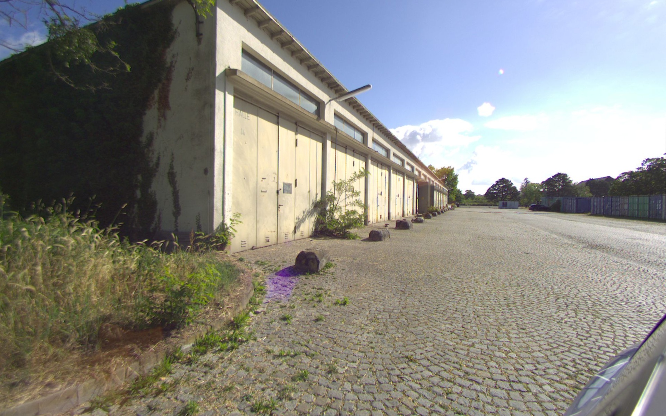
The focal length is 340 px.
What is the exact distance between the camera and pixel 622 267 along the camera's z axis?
323 inches

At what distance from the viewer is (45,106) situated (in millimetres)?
9054

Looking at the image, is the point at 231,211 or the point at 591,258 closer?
the point at 231,211

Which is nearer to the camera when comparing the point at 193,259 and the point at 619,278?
the point at 193,259

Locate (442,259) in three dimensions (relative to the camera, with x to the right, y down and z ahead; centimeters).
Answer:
(270, 126, 816)

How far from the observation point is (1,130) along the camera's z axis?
31.9 ft

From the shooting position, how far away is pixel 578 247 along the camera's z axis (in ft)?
39.9

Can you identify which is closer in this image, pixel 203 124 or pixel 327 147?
pixel 203 124

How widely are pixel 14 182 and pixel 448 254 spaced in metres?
12.1

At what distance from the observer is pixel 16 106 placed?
853cm

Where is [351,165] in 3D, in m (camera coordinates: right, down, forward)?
(1.08, -1.74, 16.14)

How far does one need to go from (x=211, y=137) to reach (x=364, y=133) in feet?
39.5

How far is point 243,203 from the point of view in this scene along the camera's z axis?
328 inches

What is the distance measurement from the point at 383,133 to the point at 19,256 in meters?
19.6

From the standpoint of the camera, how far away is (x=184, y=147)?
7.43m

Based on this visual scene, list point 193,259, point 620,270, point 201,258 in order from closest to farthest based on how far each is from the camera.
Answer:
point 193,259 < point 201,258 < point 620,270

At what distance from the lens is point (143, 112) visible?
7833mm

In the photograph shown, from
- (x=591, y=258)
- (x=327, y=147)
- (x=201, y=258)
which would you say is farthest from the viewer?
(x=327, y=147)

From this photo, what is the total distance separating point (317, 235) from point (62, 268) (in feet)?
29.2

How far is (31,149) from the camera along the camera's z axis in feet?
29.0

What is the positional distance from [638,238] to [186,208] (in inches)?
731

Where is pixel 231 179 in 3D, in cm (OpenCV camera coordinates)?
(-217, -53, 767)

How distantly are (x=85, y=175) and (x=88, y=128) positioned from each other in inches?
46.6
